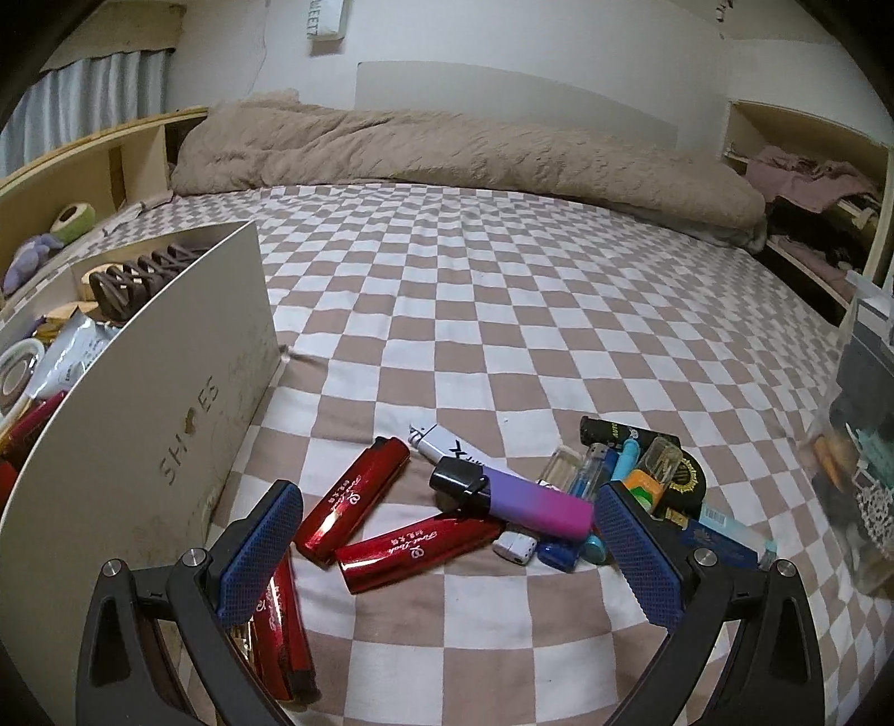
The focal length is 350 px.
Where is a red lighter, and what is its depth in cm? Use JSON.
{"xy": [339, 512], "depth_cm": 15.6}
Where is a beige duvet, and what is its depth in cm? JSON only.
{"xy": [277, 139], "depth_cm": 70.2}
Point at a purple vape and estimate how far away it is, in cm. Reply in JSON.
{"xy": [479, 490], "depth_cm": 16.1}
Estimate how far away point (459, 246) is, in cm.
45.5
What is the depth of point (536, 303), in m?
0.35
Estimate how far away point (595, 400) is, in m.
0.25
